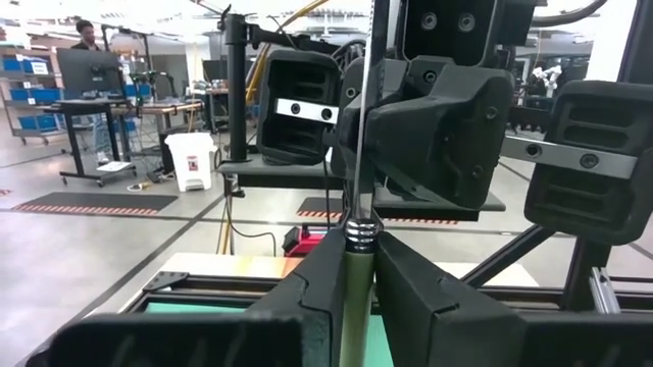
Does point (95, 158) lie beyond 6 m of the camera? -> No.
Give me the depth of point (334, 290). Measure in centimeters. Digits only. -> 6.6
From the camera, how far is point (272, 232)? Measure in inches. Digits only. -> 106.3
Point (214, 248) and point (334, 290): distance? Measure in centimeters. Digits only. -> 263.3
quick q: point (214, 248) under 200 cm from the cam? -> No.
